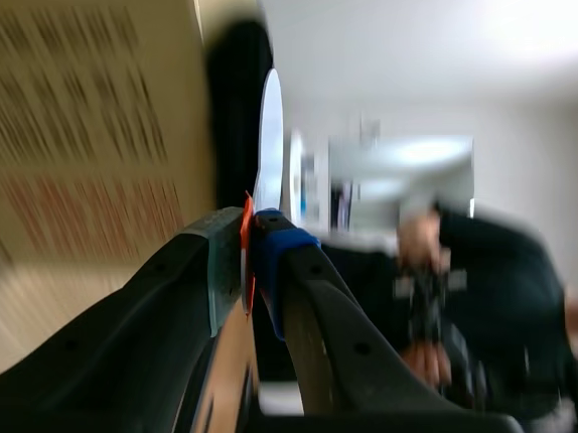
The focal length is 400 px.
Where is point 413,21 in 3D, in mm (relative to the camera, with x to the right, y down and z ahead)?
(490, -770, 1538)

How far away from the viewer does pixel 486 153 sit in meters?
2.27

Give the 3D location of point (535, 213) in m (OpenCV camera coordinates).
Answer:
(1.395, -0.014, 2.219)

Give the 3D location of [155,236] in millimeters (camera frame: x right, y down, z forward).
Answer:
(-50, 7, 149)

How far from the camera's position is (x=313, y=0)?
1.44 m

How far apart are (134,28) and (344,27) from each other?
1.69m

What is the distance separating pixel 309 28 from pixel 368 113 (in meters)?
0.88

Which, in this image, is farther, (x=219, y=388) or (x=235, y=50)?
(x=219, y=388)

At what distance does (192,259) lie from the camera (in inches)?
3.33

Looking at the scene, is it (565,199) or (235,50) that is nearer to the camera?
(235,50)

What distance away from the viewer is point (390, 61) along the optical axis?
6.133ft

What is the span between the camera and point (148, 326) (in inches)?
2.74

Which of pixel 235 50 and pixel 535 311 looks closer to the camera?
pixel 235 50

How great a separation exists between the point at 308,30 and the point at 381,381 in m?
1.77

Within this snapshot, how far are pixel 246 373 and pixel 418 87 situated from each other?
1883 mm

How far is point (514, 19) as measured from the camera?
148.0 cm

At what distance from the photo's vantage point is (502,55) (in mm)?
1749

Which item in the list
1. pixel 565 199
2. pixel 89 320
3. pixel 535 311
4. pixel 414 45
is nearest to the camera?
pixel 89 320

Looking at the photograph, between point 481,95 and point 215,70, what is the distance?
239.6 cm

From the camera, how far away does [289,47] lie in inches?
70.27

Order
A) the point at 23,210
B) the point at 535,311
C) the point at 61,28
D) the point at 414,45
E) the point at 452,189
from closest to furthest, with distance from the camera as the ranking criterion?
the point at 61,28
the point at 23,210
the point at 535,311
the point at 414,45
the point at 452,189

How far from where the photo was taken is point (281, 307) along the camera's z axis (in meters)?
0.10

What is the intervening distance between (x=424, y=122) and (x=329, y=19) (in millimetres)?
1032
